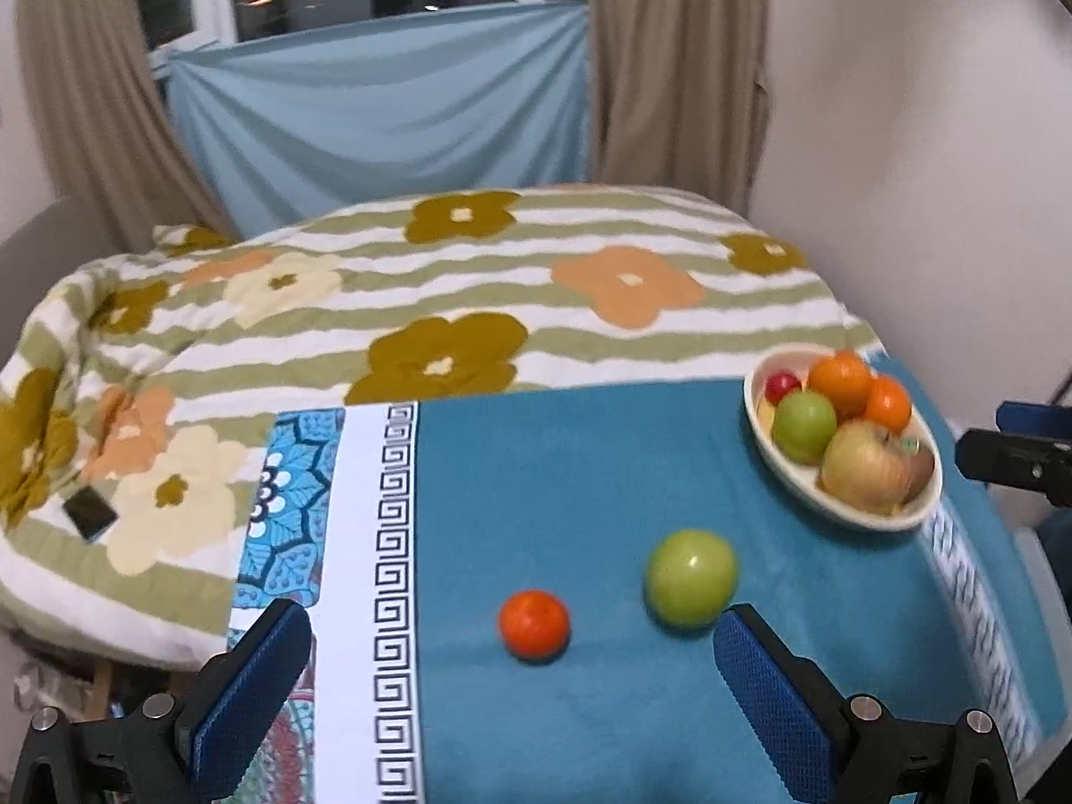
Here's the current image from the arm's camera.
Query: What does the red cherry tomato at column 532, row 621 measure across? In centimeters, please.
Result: The red cherry tomato at column 532, row 621: about 3.8 cm.
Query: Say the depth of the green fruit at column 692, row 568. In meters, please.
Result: I'd say 0.240 m.
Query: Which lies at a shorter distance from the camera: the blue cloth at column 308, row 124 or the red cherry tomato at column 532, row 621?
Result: The closer one is the red cherry tomato.
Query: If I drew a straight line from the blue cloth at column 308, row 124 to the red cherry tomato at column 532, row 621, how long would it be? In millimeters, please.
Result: The distance is about 1550 mm.
